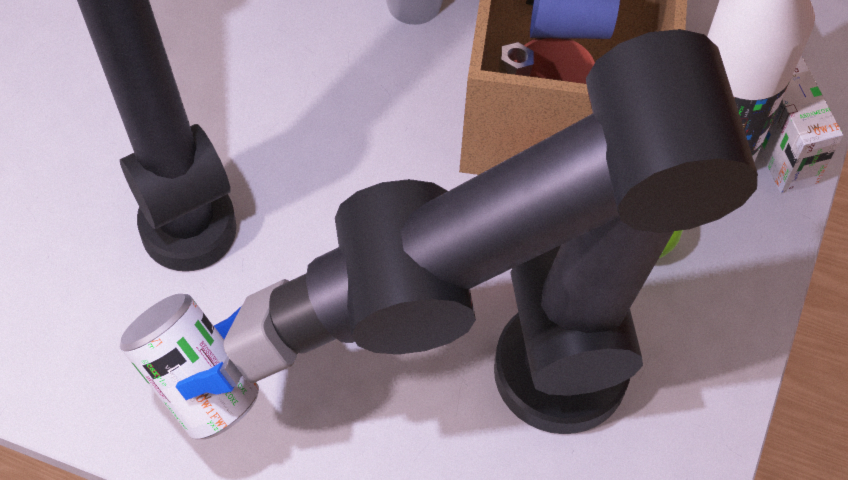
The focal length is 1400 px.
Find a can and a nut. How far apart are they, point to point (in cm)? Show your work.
Can: pixel (180, 355), depth ≈ 117.0 cm
Nut: pixel (517, 55), depth ≈ 141.4 cm
Offset in the image plane ≈ 41.1 cm
Depth offset = 141.4 − 117.0 = 24.4 cm
Distance = √(offset in the image plane² + depth offset²) = √(41.1² + 24.4²) = 47.8 cm
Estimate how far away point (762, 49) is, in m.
1.26
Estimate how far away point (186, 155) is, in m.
1.28
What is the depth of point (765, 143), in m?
1.47
